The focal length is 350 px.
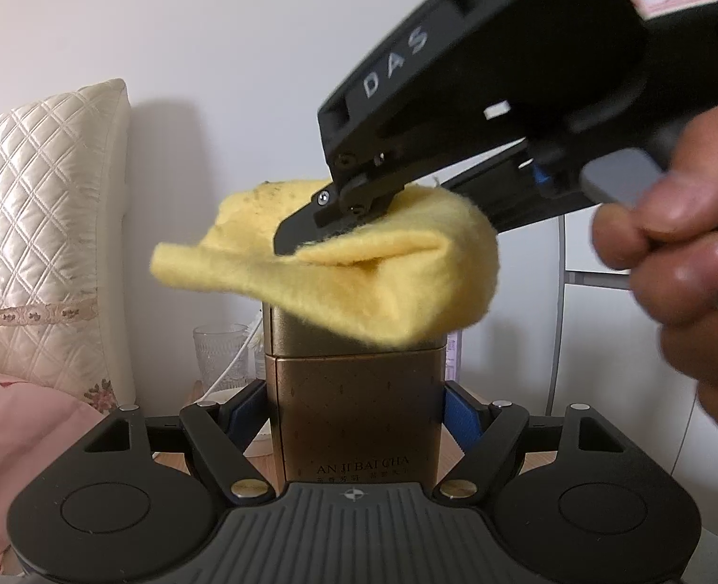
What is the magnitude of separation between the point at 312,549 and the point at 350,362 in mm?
67

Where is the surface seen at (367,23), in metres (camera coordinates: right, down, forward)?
(0.014, -0.495, 0.523)

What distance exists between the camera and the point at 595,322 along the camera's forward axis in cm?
57.7

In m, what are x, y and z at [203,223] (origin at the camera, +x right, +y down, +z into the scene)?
(-0.233, -0.103, 0.493)

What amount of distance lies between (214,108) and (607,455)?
60.5 centimetres

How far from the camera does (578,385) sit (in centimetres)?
61.5

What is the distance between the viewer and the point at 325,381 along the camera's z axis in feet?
0.36

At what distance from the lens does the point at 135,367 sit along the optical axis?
1.565 ft

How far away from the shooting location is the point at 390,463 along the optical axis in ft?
0.37

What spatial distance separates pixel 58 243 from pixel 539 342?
0.84m

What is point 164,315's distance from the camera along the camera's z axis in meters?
0.49

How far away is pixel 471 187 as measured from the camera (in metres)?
0.14

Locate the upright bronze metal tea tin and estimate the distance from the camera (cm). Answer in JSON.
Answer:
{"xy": [355, 410], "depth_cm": 11.0}

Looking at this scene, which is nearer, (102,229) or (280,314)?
(280,314)

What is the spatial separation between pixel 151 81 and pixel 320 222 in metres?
0.56

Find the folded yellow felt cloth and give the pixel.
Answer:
[339, 278]

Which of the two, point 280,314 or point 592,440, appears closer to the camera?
point 592,440

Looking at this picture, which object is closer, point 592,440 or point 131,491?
point 131,491

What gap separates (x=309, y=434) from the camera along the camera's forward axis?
0.11 m
